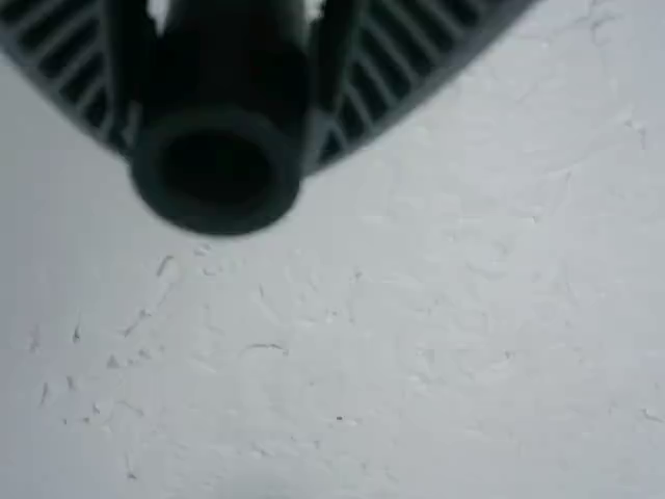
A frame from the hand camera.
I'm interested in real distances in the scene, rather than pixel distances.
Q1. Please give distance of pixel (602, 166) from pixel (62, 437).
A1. 305mm

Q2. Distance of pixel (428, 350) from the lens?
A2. 227mm

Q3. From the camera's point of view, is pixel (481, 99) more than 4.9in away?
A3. yes

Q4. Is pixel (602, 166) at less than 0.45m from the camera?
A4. yes

